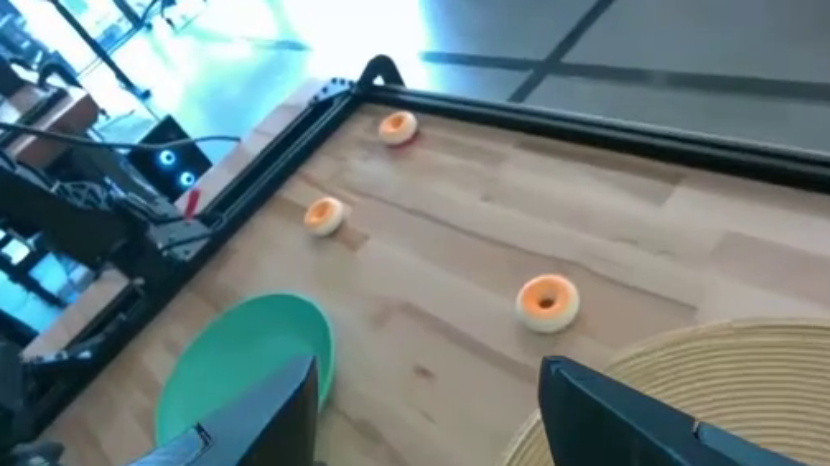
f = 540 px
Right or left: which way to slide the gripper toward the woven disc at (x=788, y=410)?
right

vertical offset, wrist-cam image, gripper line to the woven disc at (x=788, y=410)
122 millimeters down

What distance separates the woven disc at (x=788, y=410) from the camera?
approximately 319 millimeters

